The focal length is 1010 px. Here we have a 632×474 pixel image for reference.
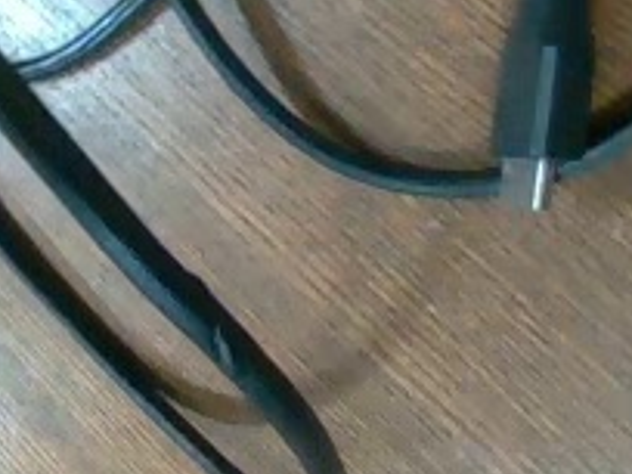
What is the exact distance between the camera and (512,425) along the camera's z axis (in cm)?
21.4

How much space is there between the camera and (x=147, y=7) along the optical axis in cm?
23.3

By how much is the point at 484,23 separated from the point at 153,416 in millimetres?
122

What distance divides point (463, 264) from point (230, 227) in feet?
0.184

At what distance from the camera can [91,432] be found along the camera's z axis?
0.267 metres

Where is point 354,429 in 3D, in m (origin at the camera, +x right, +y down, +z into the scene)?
(0.008, 0.043, 0.230)

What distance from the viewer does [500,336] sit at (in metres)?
0.211

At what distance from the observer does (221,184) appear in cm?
23.5

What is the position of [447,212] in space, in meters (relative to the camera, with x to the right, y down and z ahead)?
(0.027, -0.005, 0.212)

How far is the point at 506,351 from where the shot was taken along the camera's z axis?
21.1 cm

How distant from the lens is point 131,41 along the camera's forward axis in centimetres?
23.9

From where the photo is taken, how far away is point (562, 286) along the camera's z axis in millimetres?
204

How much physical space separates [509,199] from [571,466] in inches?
2.25

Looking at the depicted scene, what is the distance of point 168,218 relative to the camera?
0.243m

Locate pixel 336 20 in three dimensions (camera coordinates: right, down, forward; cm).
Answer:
(0.4, -4.6, 21.5)

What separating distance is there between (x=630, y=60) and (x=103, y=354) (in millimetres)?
143
